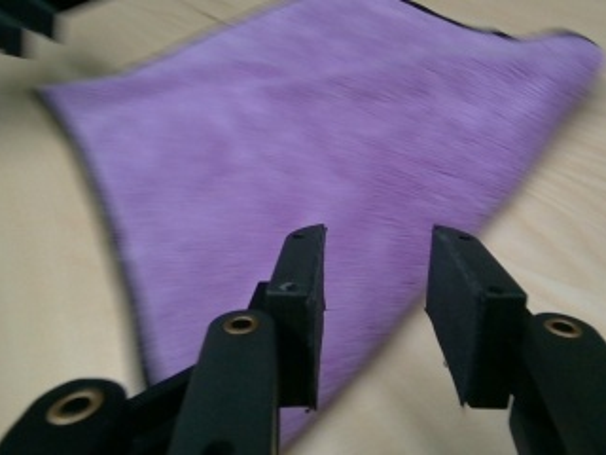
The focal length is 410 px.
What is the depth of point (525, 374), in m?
0.068
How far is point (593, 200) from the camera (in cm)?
19.4
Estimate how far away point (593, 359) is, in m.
0.061
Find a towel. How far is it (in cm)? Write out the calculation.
Location: (315, 143)
Opposite edges: (126, 268), (572, 108)
Apparent size = sqrt((572 - 126)^2 + (268 - 108)^2) = 474 px
Physical size ≈ 25.9 cm
Distance from the camera = focal length * physical size / apparent size = 410 * 25.9 / 474 = 22.4 cm
